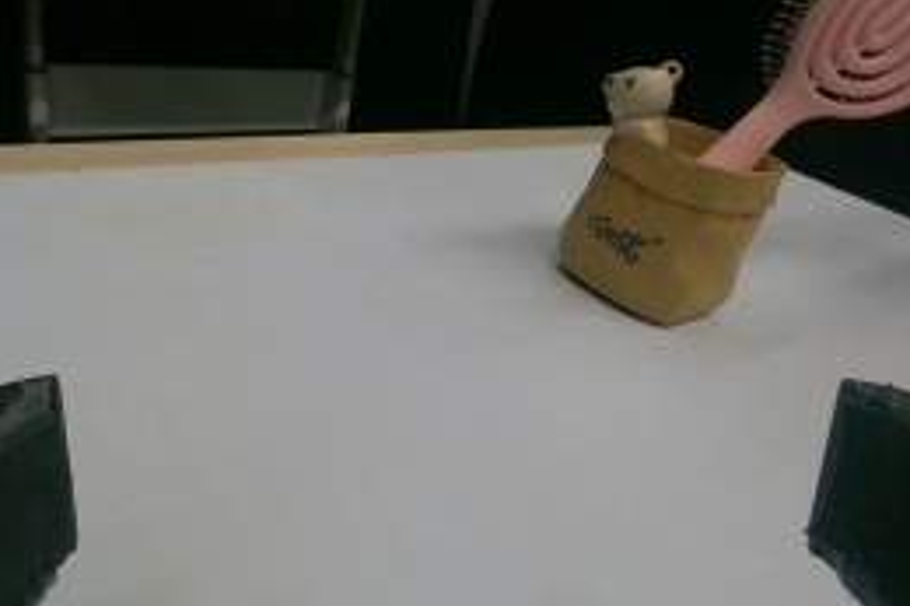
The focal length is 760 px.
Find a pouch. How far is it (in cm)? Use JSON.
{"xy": [663, 232], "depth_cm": 33.4}
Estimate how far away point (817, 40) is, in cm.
32.5
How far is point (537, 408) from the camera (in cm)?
28.2
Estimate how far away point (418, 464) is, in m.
0.242
